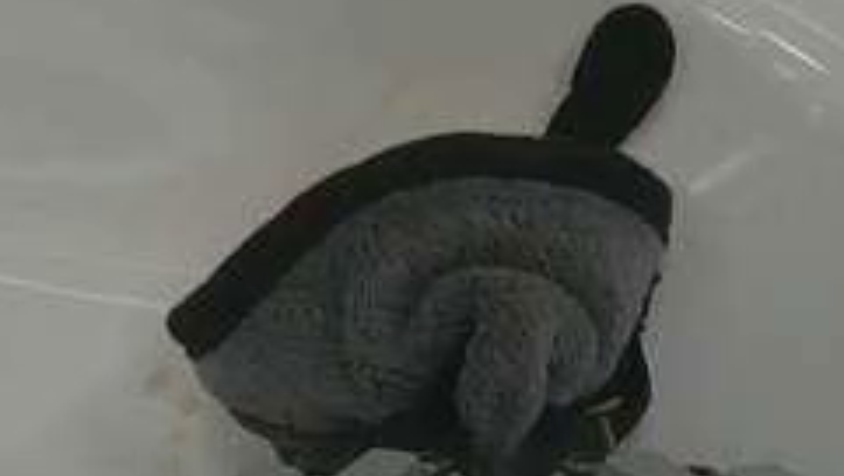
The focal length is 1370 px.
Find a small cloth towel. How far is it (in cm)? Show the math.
Pixel: (450, 295)
Edges: (261, 432), (670, 195)
Size in pixels = √((670 - 261)² + (432 - 195)²) = 473 px
Physical size ≈ 7.3 cm
Depth = focal length × physical size / size in pixels = 1370 × 7.3 / 473 = 21.1 cm
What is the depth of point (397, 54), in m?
0.263
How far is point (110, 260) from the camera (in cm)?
27.5
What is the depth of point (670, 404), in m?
0.233
